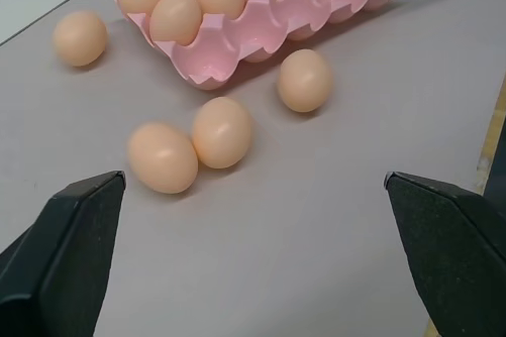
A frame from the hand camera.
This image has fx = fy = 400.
[request] Not the length, the width: how wide is the egg @ 163,158?
[reply] 3.9 centimetres.
